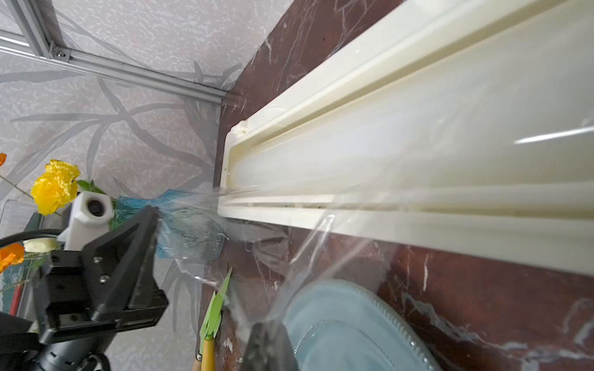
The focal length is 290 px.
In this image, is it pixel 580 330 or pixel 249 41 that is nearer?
pixel 580 330

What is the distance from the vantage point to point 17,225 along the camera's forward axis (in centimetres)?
45.6

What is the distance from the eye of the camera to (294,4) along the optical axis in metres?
0.405

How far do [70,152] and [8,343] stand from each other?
481mm

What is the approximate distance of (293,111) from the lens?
7.67 inches

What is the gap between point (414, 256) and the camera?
0.655ft

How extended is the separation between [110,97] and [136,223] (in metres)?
0.542

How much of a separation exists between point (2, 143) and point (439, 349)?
78.4 cm

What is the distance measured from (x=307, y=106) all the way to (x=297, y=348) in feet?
0.667

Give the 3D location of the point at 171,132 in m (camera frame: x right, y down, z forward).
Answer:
(-0.318, -0.125, 0.702)

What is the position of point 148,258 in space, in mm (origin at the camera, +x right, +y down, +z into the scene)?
(-129, 58, 245)

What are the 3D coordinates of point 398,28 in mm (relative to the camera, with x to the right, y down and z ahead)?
(36, -53, 107)

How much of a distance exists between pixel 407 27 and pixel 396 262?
0.485 feet

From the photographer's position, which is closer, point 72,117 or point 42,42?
point 42,42

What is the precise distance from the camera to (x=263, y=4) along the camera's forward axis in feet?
1.525

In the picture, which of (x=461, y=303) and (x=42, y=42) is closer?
(x=461, y=303)

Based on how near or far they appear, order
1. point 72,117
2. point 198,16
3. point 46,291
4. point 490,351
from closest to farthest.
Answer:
point 490,351
point 46,291
point 198,16
point 72,117

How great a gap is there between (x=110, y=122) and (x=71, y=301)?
53.5 cm

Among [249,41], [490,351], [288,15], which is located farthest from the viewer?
[249,41]

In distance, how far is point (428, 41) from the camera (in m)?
0.107

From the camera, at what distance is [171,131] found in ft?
2.309

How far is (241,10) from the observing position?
47.7 centimetres

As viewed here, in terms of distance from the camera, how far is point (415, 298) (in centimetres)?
19.6
